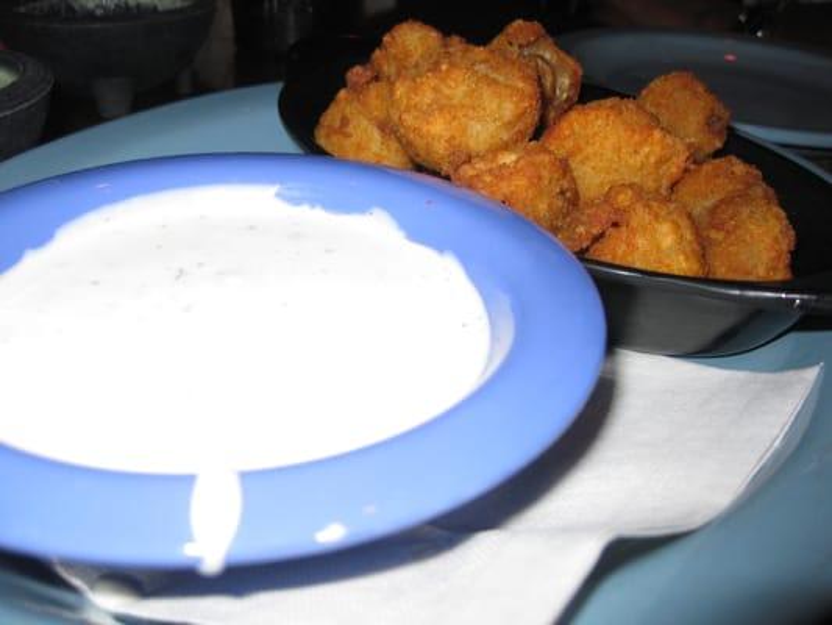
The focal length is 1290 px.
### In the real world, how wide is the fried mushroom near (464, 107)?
around 4.2 centimeters

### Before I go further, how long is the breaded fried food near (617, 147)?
around 4.2 centimeters

